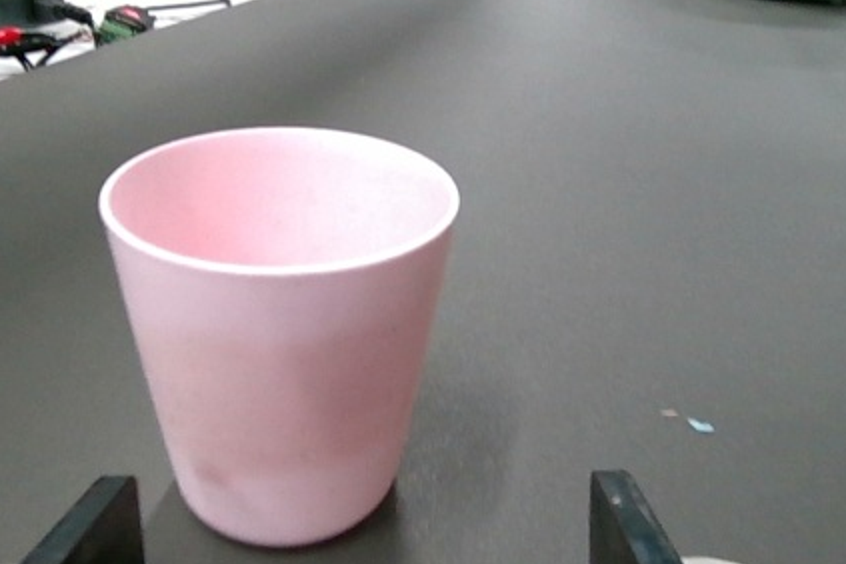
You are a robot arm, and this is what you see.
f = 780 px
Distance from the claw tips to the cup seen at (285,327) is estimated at 5.1 cm.
